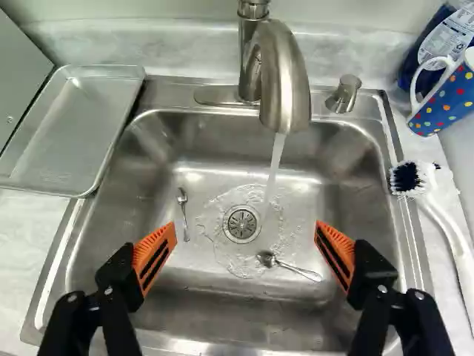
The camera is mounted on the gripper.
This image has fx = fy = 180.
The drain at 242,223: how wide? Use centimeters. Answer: 10.2 centimeters, roughly.
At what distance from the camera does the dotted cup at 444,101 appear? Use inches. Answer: I'd estimate 11.6 inches.
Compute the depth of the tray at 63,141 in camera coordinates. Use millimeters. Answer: Its depth is about 367 millimeters.
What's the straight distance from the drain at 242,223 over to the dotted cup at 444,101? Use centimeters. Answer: It comes to 49.1 centimeters.
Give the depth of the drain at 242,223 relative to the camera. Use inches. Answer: Maybe 20.4 inches.
